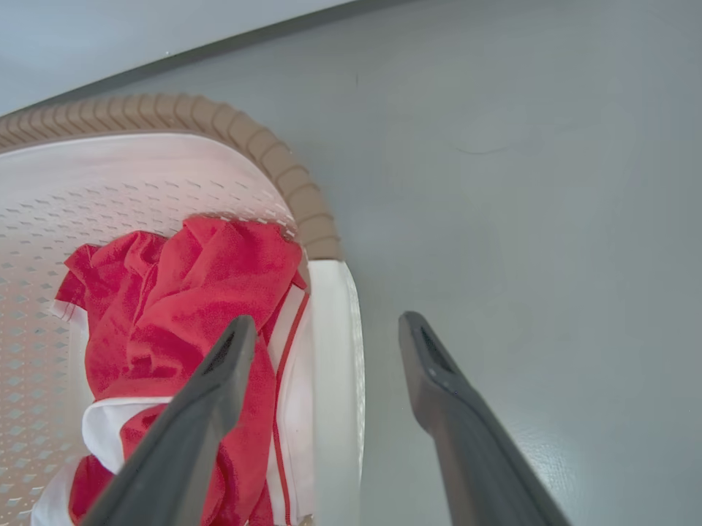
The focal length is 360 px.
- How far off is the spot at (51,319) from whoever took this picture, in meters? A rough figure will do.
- Estimated at 0.25 m.
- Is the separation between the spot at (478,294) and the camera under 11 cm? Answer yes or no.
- No
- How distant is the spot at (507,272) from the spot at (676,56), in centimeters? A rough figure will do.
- About 16 cm.
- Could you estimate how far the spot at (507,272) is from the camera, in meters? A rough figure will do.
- I'd say 0.23 m.
